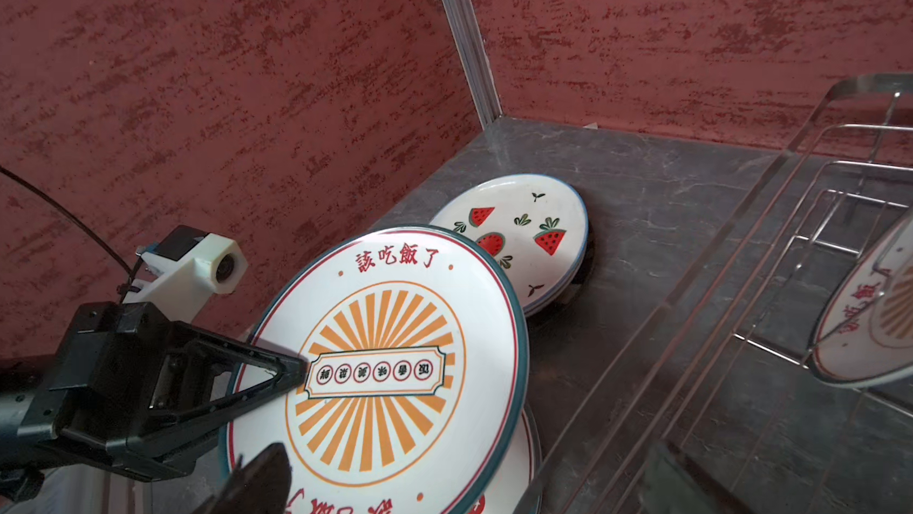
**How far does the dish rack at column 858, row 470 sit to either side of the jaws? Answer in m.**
0.234m to the right, approximately.

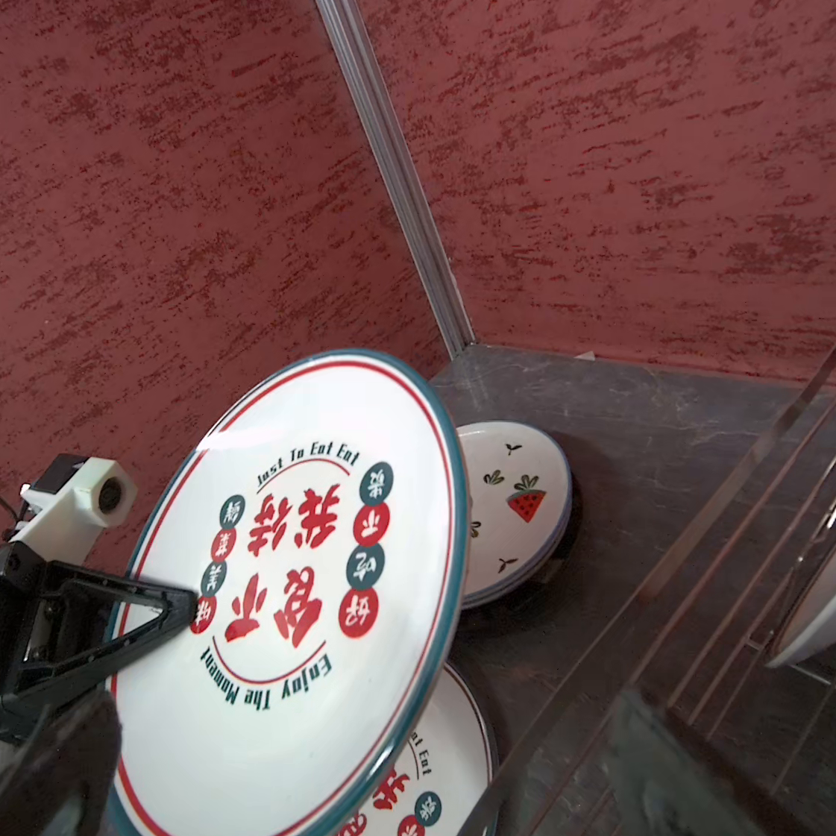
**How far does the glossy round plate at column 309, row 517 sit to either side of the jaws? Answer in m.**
0.023m to the left, approximately.

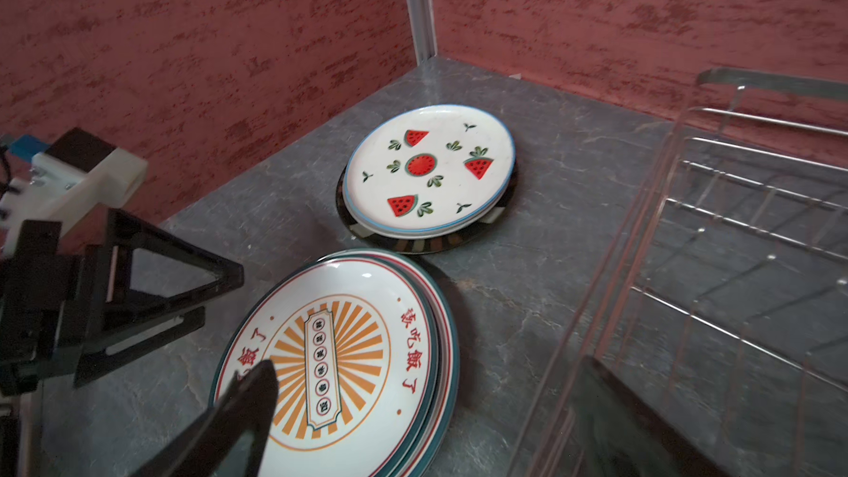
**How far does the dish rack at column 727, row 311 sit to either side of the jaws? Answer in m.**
0.247m to the right, approximately.

